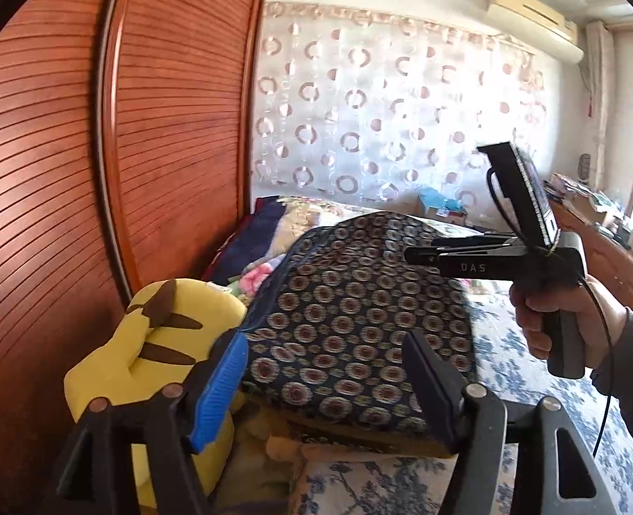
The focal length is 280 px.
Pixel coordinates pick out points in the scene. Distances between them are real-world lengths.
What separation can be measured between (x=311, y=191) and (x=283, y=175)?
24.4 cm

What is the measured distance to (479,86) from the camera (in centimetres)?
144.3

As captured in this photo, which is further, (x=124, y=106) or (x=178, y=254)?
(x=178, y=254)

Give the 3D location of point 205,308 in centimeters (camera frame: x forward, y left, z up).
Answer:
(40.4, 17.2, -7.7)

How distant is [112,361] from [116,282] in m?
0.307

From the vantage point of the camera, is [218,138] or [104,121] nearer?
[104,121]

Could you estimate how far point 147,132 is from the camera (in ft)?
1.601

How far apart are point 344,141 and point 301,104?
0.402 meters

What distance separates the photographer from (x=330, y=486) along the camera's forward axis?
0.154 meters

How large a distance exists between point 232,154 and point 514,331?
39.38 inches

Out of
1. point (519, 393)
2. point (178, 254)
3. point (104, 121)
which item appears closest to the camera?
point (519, 393)

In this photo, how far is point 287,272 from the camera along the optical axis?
257 millimetres

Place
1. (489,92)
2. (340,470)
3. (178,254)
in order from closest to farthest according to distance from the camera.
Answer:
(340,470)
(178,254)
(489,92)

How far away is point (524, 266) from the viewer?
16.3 centimetres

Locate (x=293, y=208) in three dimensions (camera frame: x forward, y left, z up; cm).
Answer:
(119.1, 9.7, 21.1)

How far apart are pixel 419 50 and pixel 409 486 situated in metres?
2.111

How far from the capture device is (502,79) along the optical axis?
4.467ft

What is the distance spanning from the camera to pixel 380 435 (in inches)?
5.97

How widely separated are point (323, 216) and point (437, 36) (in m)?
1.560

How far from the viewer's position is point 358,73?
1.573m

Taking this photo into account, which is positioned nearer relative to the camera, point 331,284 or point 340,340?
point 340,340

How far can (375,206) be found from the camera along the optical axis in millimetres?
2019

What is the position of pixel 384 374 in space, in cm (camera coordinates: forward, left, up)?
(17.3, -4.5, -7.8)
